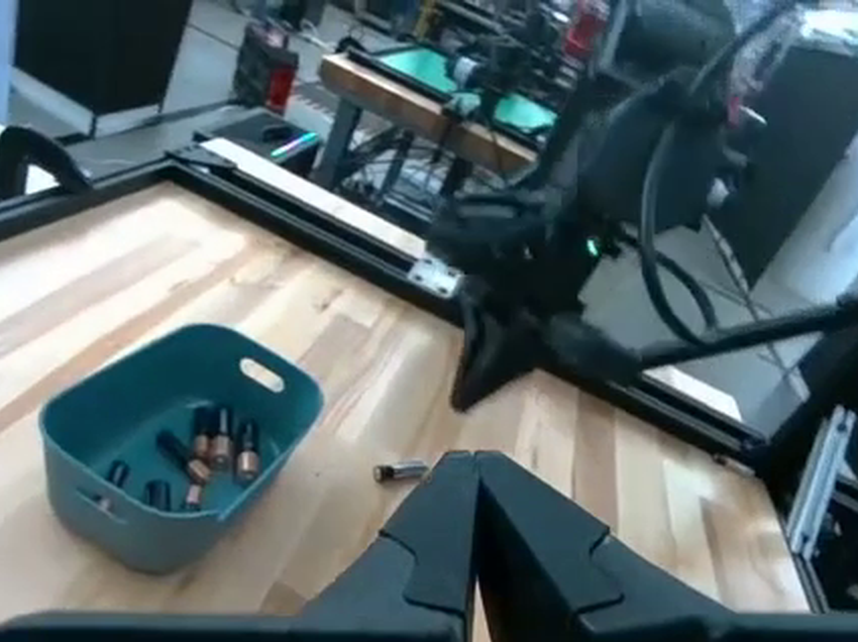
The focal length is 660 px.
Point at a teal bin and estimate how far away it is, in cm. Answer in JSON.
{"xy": [202, 366], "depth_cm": 43.5}
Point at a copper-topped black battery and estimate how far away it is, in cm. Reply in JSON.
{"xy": [247, 435], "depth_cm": 42.8}
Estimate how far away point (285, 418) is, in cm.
43.5
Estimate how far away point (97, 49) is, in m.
2.75
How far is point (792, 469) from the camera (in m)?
0.68
